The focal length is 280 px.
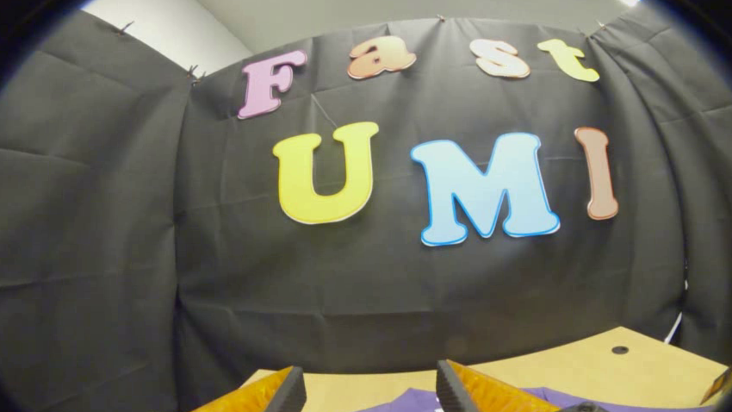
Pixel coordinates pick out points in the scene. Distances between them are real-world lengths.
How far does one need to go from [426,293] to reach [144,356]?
1.060 m

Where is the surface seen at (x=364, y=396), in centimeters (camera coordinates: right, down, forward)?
(-0.3, 51.0, 50.7)

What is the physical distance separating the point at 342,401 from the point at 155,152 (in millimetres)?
1307

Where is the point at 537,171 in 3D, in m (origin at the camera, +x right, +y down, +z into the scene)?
(0.502, -0.132, 0.696)

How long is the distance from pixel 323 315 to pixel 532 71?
1226 mm

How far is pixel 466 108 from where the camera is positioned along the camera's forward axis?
811mm

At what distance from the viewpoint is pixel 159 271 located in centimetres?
85.3

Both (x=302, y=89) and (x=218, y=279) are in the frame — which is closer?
(x=218, y=279)

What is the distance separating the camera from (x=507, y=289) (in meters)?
0.654

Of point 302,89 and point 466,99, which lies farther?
point 302,89

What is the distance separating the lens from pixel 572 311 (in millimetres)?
600

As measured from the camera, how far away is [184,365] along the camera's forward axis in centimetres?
79.1

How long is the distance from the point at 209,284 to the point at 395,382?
0.758 m

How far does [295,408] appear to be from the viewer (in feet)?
0.331

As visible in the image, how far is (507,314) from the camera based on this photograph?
25.18 inches

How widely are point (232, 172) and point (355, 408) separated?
38.48 inches

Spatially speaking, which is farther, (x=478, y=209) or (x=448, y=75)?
(x=448, y=75)

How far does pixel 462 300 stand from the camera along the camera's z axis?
0.675 meters

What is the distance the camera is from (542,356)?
55.5 centimetres

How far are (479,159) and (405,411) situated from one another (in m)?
0.770

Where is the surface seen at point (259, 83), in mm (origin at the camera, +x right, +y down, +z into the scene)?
(-489, -675, 1115)
